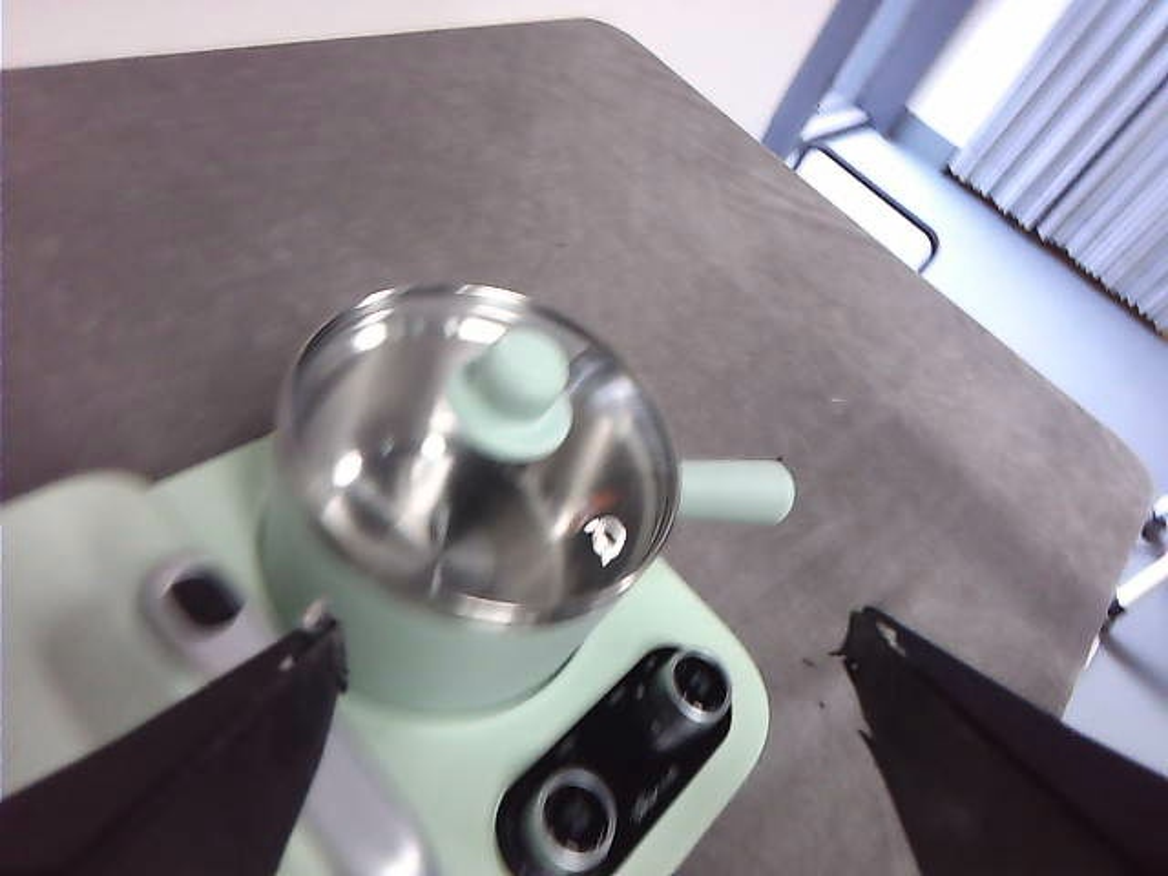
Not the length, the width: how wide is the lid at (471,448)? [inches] Roughly 6.0 in.
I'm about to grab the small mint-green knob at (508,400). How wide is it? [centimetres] roughly 4.3 cm
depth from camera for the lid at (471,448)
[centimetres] Estimated at 29.8 cm.
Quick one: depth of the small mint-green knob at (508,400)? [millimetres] About 296 mm from the camera.
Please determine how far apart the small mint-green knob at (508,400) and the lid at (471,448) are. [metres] Best guess: 0.022 m.
